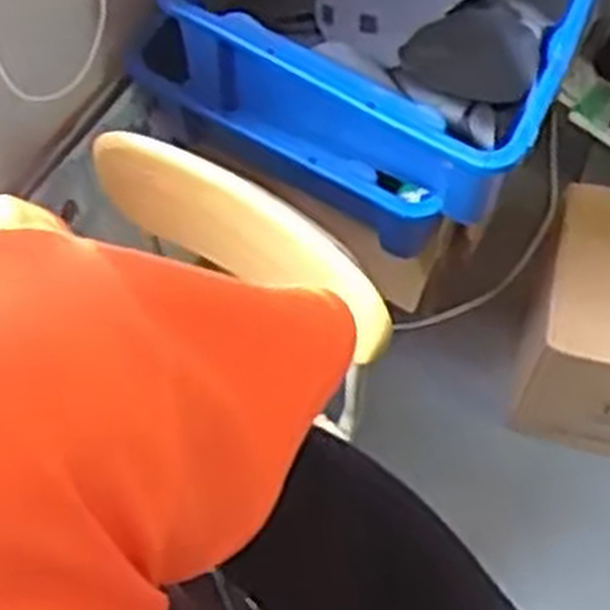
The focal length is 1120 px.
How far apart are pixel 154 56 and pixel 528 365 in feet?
2.032

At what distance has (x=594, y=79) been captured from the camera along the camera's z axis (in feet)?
5.547

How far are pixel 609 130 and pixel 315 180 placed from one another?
591 millimetres

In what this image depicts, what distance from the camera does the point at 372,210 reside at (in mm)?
1300

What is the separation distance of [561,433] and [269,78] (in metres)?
0.794

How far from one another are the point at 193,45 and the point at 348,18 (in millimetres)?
174

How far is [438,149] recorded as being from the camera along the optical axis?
1.124 m

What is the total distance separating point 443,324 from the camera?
1.777 metres

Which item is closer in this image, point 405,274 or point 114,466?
point 114,466

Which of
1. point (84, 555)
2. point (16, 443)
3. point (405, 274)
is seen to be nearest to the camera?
point (16, 443)

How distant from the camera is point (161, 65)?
4.264 feet

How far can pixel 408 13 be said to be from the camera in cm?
121.1

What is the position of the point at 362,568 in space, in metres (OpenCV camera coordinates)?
(0.028, 0.128, 0.563)

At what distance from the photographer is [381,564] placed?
1.848 ft

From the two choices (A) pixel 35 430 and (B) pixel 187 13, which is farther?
(B) pixel 187 13

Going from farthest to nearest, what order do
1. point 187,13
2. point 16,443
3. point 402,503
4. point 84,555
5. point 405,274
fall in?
point 405,274 → point 187,13 → point 402,503 → point 84,555 → point 16,443

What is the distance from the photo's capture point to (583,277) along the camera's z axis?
1414mm

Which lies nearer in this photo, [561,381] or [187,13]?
[187,13]

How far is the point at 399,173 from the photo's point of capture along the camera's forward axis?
1.213 meters

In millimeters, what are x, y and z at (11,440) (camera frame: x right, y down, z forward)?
(-64, 29, 250)

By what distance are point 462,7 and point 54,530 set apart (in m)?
1.060

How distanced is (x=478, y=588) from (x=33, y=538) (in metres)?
0.343

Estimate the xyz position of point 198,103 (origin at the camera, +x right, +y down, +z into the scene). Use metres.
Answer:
(-0.125, -0.236, 1.300)
